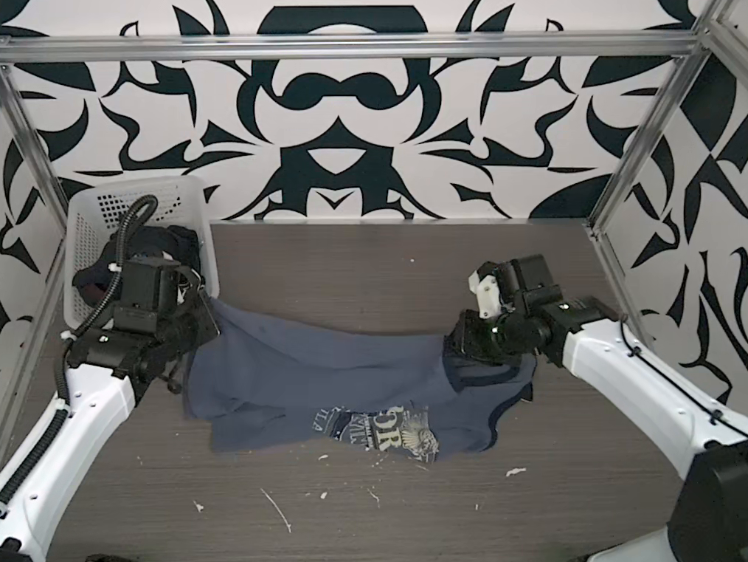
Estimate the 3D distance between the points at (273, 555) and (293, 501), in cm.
8.1
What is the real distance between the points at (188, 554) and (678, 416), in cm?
66.0
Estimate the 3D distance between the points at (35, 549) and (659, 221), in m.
1.14
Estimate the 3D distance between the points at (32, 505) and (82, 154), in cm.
86.6
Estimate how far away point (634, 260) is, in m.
1.15
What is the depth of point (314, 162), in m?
1.17
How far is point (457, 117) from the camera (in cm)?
109.5
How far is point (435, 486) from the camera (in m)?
0.87
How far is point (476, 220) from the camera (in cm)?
127.2
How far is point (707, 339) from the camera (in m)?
0.94
